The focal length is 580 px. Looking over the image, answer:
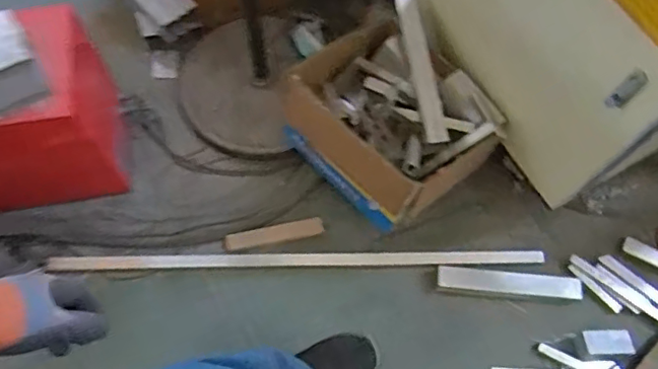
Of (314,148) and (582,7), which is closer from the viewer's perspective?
(582,7)

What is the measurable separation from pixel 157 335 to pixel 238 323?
6.19 inches

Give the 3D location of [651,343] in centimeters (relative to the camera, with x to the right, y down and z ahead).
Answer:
(67.4, 33.2, 120.3)

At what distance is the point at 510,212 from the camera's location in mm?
1323

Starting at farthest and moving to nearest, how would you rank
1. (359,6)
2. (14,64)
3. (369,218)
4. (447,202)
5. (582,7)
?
1. (359,6)
2. (447,202)
3. (369,218)
4. (582,7)
5. (14,64)

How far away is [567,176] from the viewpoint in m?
1.121

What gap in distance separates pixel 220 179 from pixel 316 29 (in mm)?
453

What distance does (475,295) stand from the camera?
1.215m

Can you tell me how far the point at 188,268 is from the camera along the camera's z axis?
120.7 cm

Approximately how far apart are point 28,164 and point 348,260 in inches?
28.19

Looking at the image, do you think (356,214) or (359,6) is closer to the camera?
(356,214)

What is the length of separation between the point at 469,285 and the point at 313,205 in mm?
375

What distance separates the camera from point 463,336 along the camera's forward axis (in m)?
1.192

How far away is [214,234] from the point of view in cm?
124.6

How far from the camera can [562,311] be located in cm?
122.3

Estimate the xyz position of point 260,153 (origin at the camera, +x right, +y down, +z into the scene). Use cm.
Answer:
(-15.7, -7.1, 131.8)

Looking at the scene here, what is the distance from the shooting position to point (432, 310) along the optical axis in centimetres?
120.0

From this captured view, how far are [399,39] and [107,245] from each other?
760mm

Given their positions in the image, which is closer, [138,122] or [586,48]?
[586,48]

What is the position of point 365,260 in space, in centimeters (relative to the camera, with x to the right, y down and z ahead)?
(7.6, 16.0, 121.8)

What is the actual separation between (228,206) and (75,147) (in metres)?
0.356

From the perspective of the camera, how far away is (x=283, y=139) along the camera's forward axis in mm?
1304

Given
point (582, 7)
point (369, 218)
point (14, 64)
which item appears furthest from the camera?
point (369, 218)
